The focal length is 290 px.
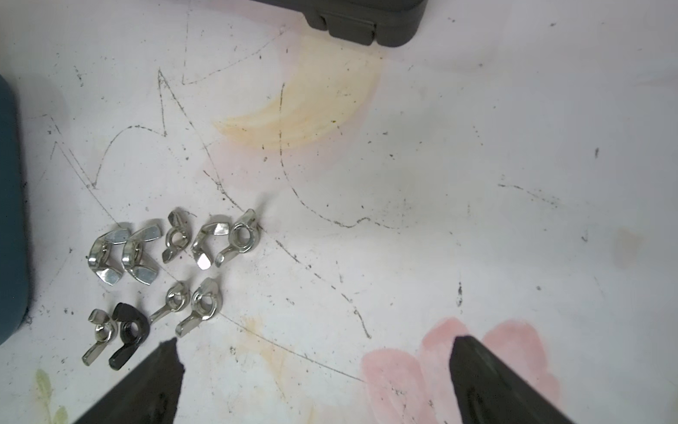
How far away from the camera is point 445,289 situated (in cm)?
18.0

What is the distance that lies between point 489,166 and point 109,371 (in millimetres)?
291

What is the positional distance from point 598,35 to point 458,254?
141 millimetres

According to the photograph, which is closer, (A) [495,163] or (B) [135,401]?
(B) [135,401]

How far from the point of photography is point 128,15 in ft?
0.69

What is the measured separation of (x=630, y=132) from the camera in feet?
0.56

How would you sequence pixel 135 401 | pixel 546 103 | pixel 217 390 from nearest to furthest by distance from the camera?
1. pixel 135 401
2. pixel 546 103
3. pixel 217 390

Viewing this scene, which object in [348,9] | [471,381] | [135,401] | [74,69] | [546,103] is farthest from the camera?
[74,69]

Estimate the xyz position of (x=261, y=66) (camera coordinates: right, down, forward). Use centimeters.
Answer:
(-5.6, -9.8, 19.7)

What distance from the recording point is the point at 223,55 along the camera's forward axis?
201mm

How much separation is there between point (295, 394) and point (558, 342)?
152 mm

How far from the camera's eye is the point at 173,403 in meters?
0.09

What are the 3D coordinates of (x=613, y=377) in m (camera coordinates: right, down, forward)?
(0.140, 0.078, 0.169)

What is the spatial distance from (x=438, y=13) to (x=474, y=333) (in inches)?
7.15

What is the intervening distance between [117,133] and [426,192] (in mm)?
234

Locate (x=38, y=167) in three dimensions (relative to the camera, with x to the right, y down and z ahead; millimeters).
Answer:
(-252, -35, 219)

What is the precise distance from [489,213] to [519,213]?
0.01 metres

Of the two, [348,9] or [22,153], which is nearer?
[348,9]

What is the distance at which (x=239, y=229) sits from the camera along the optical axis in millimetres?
194

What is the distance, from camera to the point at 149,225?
7.81 inches

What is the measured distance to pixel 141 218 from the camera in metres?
0.21

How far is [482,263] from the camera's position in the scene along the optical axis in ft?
0.58

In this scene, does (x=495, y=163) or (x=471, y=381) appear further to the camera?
(x=495, y=163)
